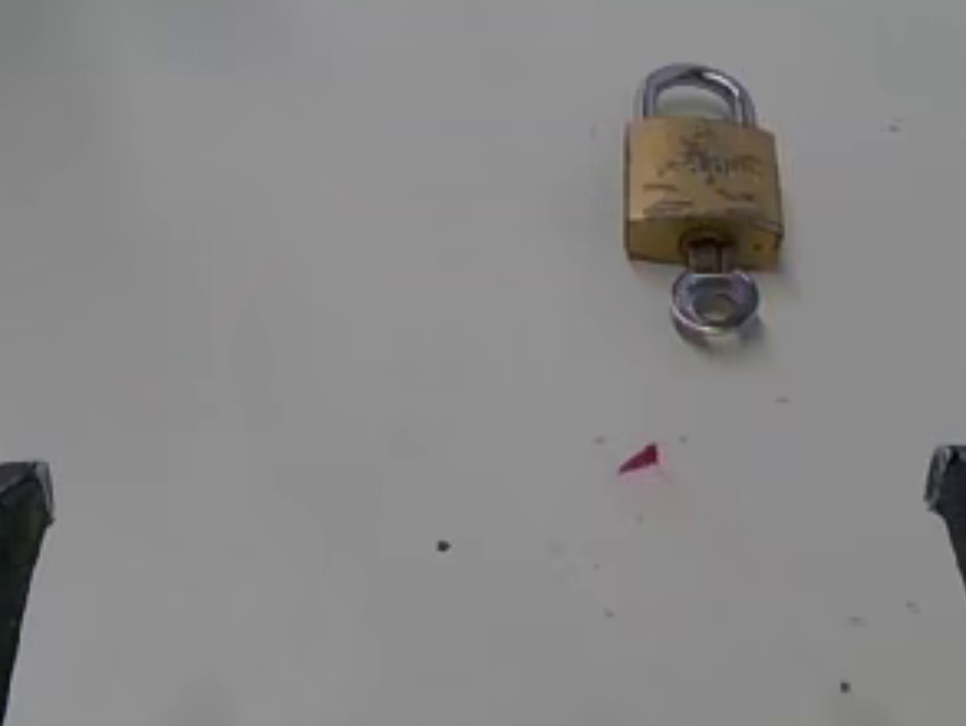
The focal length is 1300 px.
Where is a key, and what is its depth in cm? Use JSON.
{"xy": [710, 295], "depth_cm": 20.2}
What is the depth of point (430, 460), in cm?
19.7
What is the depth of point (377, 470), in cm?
19.5
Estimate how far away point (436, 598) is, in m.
0.182
